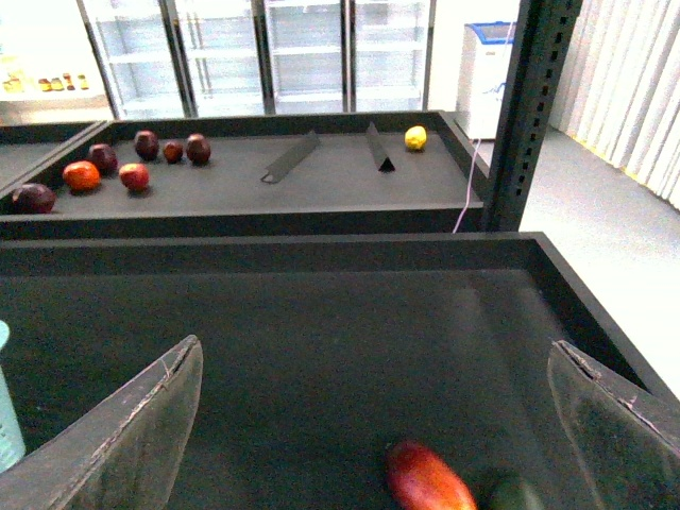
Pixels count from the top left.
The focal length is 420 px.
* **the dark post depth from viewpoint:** 67.8 centimeters
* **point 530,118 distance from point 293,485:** 64.4 centimeters
